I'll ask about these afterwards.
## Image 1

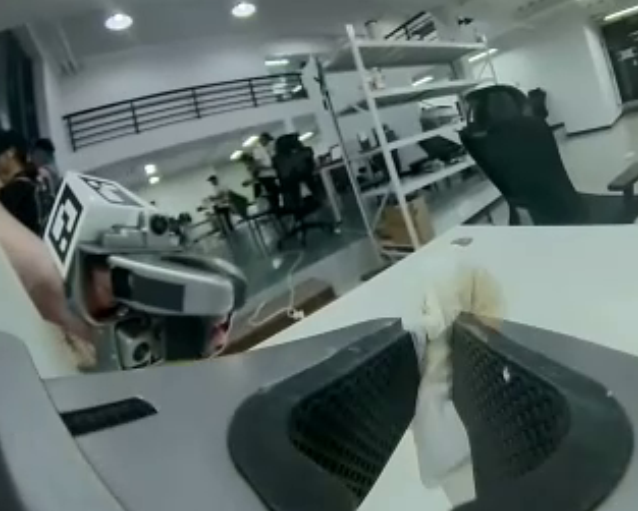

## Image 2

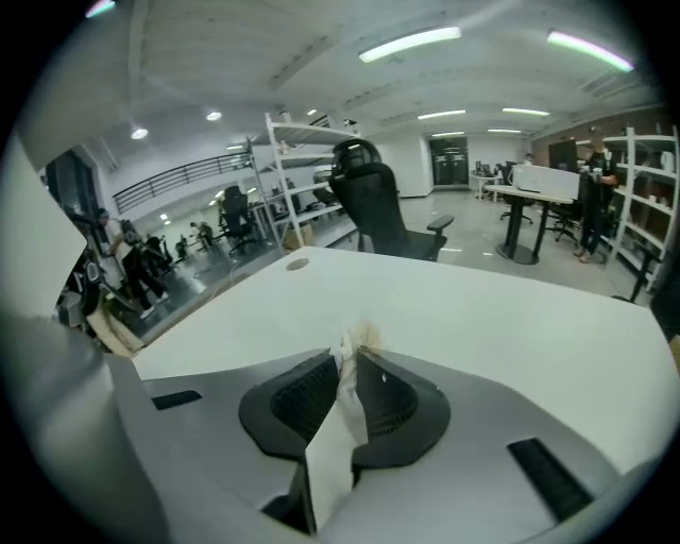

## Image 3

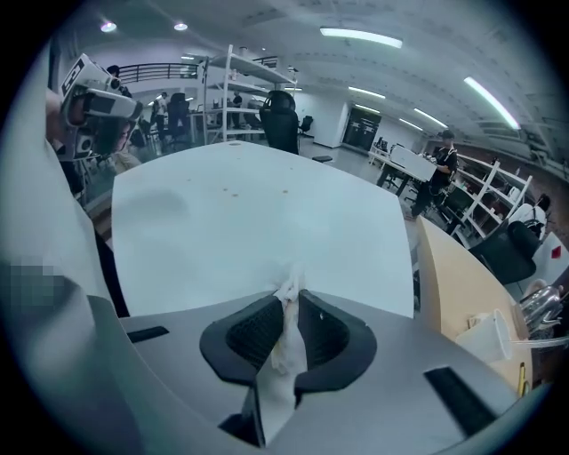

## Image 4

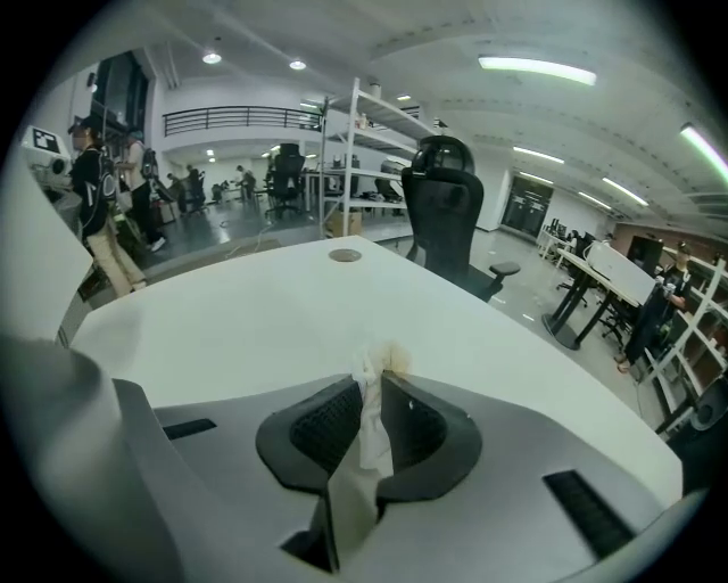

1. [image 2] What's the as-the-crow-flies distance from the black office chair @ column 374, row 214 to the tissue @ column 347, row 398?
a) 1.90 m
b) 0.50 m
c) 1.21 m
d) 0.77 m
d
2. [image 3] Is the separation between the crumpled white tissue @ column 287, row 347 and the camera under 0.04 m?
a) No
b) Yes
a
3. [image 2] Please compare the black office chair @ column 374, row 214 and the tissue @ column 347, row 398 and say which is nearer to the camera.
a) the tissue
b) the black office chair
a
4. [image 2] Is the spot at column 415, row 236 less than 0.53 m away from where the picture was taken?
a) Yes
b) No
b
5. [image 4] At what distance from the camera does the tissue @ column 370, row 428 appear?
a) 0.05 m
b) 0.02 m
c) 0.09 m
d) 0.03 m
c
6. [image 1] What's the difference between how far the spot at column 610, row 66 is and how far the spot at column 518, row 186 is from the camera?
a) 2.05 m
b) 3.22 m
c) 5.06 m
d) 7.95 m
a
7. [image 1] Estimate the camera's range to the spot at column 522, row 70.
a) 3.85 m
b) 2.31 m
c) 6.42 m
a
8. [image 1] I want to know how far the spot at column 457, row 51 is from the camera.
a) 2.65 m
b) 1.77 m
a
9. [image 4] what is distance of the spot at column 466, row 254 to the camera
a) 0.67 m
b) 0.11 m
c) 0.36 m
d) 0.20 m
a
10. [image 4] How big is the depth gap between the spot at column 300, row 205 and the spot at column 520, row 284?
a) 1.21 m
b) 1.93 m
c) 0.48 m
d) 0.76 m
d
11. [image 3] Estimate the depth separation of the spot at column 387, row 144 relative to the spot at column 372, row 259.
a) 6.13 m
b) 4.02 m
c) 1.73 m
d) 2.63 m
b
